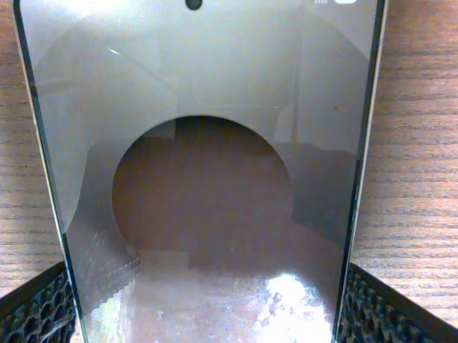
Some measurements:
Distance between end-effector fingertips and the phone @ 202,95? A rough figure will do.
6 centimeters
